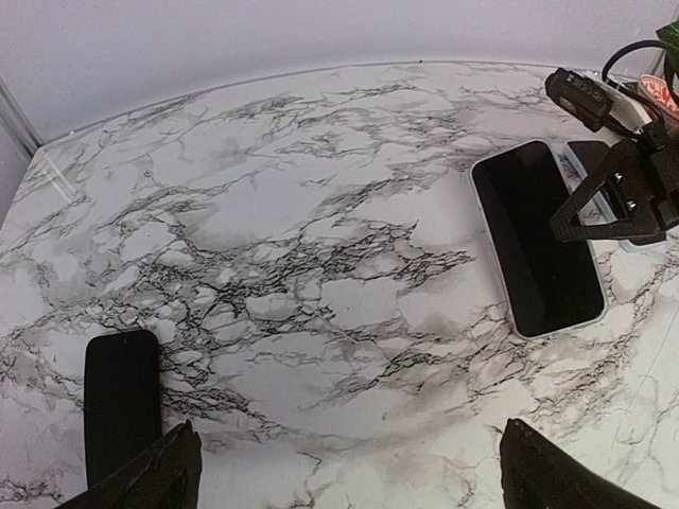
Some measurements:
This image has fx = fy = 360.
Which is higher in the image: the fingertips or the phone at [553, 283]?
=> the phone at [553, 283]
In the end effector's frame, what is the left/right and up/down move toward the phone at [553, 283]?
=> right by 15.6 cm, down by 2.9 cm
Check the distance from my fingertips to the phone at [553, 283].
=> roughly 21.9 cm
